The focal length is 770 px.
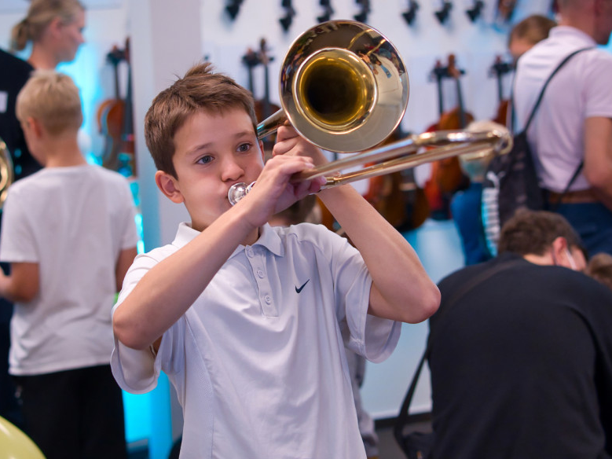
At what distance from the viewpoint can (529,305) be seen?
204 centimetres

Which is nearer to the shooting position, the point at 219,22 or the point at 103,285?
the point at 103,285

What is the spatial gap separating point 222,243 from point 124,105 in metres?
3.47

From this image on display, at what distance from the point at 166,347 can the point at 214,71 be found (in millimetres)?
591

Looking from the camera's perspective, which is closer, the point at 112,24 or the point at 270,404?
the point at 270,404

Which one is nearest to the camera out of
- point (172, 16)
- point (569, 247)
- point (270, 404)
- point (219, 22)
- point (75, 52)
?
point (270, 404)

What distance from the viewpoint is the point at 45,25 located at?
3919 mm

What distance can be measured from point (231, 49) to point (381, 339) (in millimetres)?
3608

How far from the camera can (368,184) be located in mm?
4566

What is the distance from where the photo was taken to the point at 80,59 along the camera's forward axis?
4.59m

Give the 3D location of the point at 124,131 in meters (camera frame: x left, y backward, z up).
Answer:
(1.06, -4.48, 0.57)

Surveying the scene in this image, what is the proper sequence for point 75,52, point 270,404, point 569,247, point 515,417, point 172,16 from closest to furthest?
point 270,404, point 515,417, point 569,247, point 172,16, point 75,52

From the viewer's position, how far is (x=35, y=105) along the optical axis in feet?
9.09

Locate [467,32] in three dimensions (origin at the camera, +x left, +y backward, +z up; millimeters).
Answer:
(-1089, -5272, 1327)

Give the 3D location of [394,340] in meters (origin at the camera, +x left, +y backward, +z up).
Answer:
(-0.17, -1.54, -0.22)

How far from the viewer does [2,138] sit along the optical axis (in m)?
3.53

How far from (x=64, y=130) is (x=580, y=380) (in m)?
1.92

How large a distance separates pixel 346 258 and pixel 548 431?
794mm

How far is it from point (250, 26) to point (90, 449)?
117 inches

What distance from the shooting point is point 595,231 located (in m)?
3.09

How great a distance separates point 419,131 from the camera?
515 centimetres

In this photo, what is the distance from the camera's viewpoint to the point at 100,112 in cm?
455

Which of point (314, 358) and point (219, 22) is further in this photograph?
point (219, 22)
